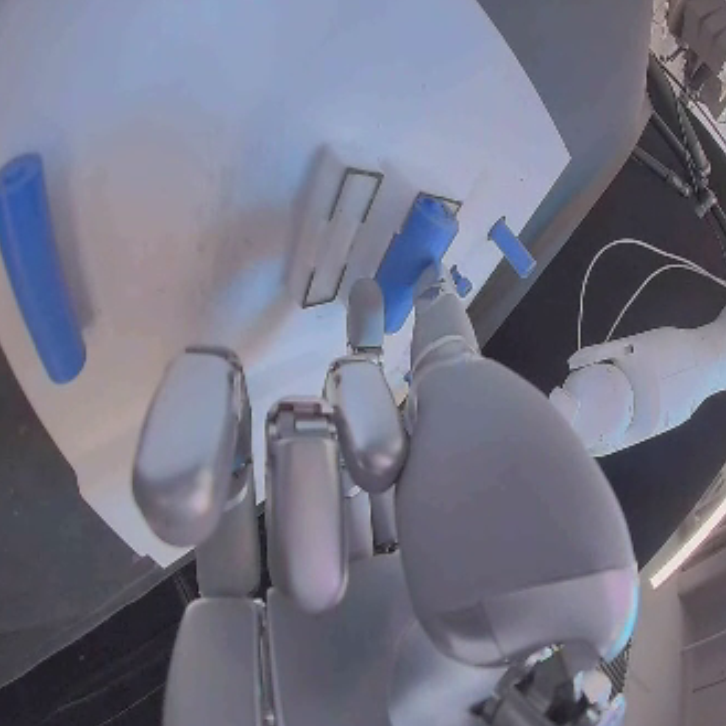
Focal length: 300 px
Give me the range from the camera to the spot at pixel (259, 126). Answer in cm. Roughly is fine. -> 8
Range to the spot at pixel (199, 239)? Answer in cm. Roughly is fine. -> 9
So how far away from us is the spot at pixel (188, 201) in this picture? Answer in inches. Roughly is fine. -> 3
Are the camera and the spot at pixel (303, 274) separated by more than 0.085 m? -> Yes
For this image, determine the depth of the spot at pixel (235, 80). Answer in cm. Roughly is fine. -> 6
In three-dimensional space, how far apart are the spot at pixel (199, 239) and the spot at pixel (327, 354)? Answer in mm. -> 120
